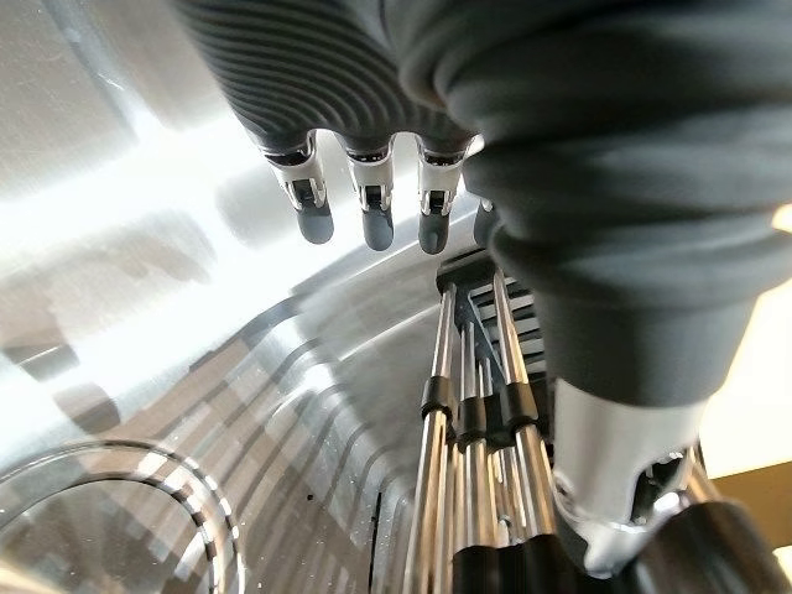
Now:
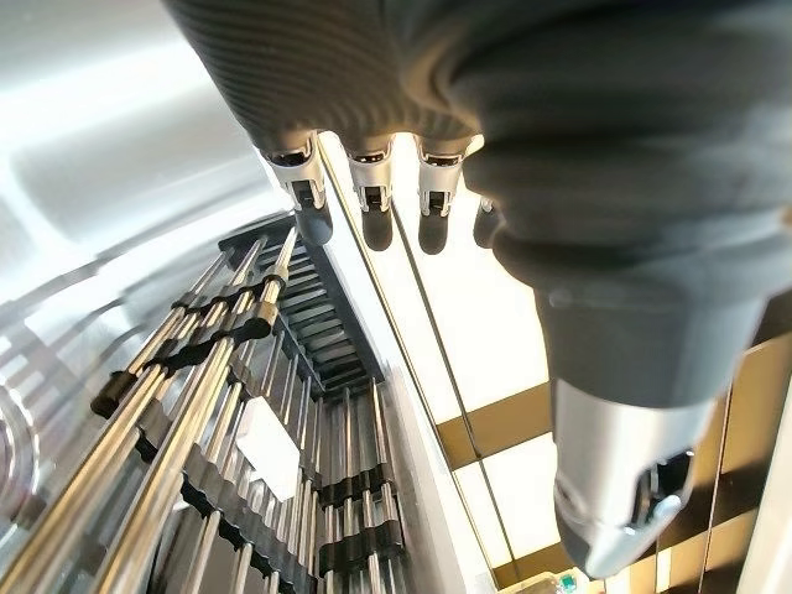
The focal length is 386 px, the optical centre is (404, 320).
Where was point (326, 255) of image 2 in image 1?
hidden
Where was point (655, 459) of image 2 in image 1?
on the gripper
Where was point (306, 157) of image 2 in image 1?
on the gripper
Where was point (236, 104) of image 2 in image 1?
on the gripper
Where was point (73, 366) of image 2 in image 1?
[271, 428]
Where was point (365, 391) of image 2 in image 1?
hidden
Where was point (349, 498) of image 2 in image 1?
out of view
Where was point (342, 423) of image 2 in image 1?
hidden
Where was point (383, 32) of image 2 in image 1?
on the gripper
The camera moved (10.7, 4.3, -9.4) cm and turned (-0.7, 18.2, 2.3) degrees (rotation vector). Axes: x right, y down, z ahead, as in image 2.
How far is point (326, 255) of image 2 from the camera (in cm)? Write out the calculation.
Match in image 1: hidden, so can't triangulate
Depth by eye: about 41.3 cm
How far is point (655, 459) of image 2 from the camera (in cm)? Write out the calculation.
Match in image 1: it moves with the camera, so can't triangulate
Depth by eye: about 6.5 cm
